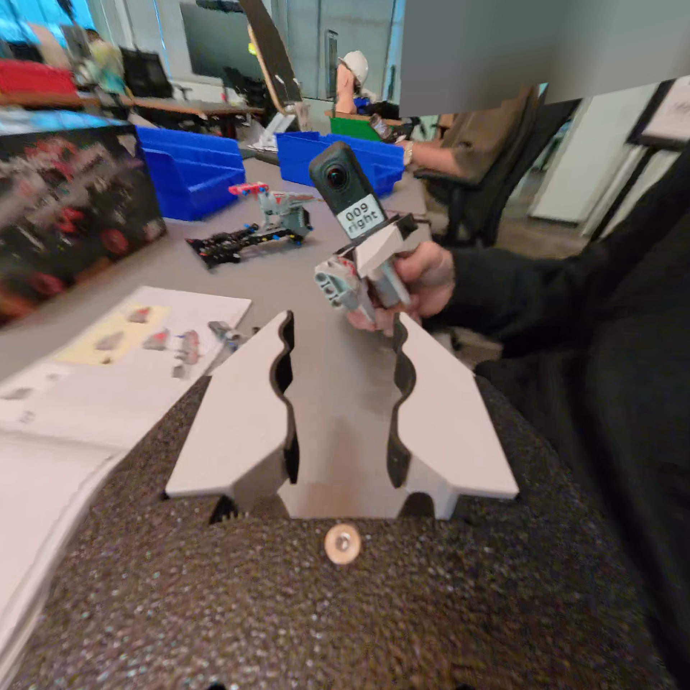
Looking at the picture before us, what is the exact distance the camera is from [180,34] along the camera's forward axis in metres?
4.562

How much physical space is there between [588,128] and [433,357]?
4307 mm

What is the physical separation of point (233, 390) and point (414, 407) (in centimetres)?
5.4

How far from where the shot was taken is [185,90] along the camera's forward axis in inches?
140.80

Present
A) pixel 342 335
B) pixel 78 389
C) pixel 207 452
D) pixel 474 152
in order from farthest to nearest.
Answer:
1. pixel 474 152
2. pixel 342 335
3. pixel 78 389
4. pixel 207 452

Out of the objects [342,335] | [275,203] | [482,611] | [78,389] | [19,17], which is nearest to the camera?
[482,611]

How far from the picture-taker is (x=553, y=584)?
4.8cm

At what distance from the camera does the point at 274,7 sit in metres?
4.792

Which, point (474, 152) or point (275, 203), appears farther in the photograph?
point (474, 152)

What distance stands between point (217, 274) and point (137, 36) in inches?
276.54

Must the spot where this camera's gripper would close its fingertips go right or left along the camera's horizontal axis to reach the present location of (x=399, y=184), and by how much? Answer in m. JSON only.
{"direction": "right", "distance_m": 0.171}

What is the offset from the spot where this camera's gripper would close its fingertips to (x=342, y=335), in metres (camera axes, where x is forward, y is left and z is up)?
(0.156, 0.003, -0.004)

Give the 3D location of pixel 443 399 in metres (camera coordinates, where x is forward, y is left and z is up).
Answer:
(0.085, -0.029, -0.016)

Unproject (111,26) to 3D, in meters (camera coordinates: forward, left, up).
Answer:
(4.357, 3.508, 4.790)

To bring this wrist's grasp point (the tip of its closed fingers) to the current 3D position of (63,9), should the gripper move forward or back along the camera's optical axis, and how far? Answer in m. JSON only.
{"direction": "forward", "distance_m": 3.852}

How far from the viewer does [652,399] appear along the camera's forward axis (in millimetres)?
181

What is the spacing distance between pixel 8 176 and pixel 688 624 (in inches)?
21.29

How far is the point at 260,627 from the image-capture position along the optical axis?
41 mm

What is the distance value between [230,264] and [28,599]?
0.355 m

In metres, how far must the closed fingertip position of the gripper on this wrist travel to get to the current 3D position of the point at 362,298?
0.074

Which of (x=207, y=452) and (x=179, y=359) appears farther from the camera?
(x=179, y=359)

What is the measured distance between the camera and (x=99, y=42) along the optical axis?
10.838 ft

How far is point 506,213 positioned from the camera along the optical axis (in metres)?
3.594

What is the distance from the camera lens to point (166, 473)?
6.5 cm

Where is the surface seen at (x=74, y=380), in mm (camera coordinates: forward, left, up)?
(225, 210, -28)

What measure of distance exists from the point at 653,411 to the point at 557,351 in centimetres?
10.0

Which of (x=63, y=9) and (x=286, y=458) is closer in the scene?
(x=286, y=458)
